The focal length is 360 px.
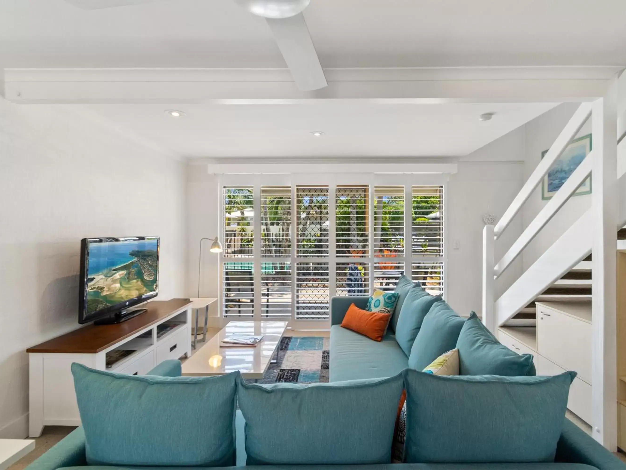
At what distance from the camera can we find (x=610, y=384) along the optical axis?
2066 millimetres

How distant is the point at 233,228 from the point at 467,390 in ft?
14.0

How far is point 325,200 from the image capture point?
4.87m

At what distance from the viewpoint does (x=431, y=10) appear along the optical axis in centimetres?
157

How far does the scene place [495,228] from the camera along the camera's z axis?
3299 millimetres

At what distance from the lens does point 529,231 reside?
285 cm

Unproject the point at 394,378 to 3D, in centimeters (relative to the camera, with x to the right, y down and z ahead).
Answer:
(25, 44, 107)

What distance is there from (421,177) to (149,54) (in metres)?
3.71

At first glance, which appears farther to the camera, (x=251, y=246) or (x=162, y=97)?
(x=251, y=246)

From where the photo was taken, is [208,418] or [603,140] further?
[603,140]

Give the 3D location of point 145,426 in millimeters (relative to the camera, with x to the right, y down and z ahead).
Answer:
(-478, 548, 1027)

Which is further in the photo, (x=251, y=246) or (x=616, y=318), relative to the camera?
(x=251, y=246)

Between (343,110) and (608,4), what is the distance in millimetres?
1694

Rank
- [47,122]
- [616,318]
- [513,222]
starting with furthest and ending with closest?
[513,222] → [47,122] → [616,318]

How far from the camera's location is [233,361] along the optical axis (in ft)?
8.53

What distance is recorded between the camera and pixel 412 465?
1024 millimetres

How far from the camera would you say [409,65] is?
2.15 meters

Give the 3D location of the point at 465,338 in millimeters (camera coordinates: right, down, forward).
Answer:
(703, 476, 1619)

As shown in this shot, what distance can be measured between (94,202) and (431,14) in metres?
2.96

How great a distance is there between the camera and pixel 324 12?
5.24ft

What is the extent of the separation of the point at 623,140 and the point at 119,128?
451 centimetres

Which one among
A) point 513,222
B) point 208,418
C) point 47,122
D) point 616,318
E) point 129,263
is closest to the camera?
point 208,418

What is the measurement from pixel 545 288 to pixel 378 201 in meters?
2.48
